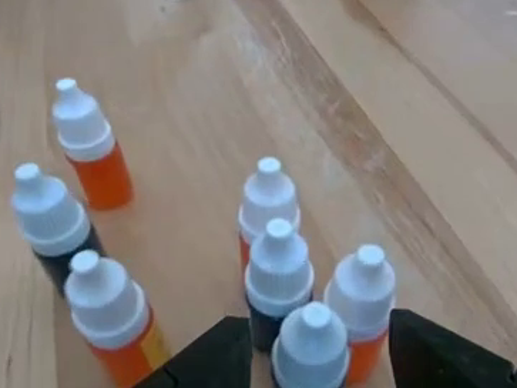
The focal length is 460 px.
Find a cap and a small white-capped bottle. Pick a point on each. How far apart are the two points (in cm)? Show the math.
Cap: pixel (311, 357), depth ≈ 9.9 cm
Small white-capped bottle: pixel (279, 271), depth ≈ 11.0 cm
Gap in the image plane ≈ 1.9 cm
Depth gap = 11.0 − 9.9 = 1.1 cm
Distance = √(gap in the image plane² + depth gap²) = √(1.9² + 1.1²) = 2.2 cm
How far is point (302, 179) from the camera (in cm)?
18.8
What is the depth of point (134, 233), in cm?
17.0
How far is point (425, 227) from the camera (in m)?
0.17
